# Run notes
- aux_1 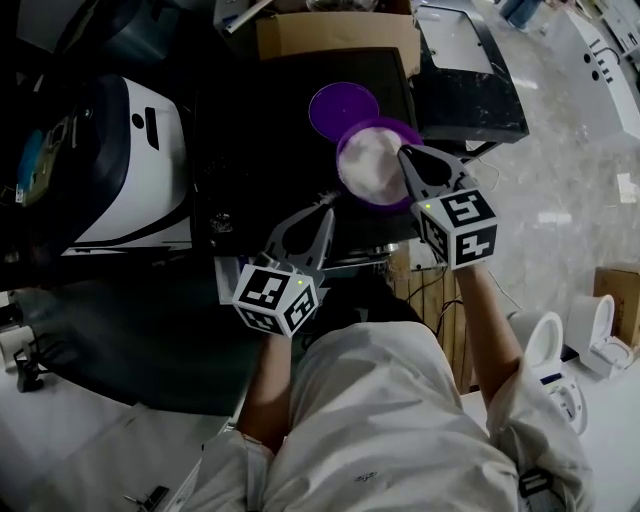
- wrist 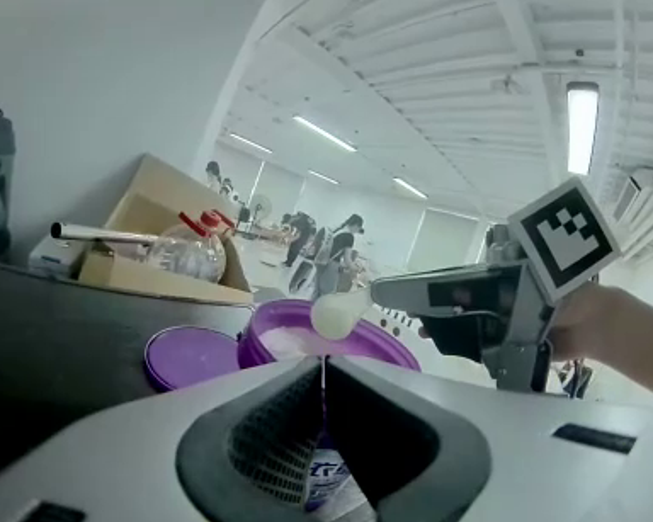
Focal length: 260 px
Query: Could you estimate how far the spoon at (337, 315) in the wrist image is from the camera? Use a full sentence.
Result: The camera's distance to the spoon at (337, 315) in the wrist image comes out to 0.26 m.
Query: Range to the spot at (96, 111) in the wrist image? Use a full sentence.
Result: The estimated depth of the spot at (96, 111) in the wrist image from the camera is 0.80 m.
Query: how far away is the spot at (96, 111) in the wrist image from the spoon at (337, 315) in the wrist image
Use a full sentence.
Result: Between the spoon at (337, 315) in the wrist image and the spot at (96, 111) in the wrist image, the distance is 1.39 m.
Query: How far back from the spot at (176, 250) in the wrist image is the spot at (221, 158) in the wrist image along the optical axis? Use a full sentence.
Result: Depth-wise, the spot at (221, 158) in the wrist image exceeds the spot at (176, 250) in the wrist image by 4.23 m.
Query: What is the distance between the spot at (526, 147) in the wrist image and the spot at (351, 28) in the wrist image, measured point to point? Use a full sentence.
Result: The actual distance between the spot at (526, 147) in the wrist image and the spot at (351, 28) in the wrist image is close to 2.23 m.
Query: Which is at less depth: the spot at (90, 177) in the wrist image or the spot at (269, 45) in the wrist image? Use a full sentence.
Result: Weighing the spot at (90, 177) in the wrist image against the spot at (269, 45) in the wrist image for camera distance, the nearer is the spot at (90, 177) in the wrist image.
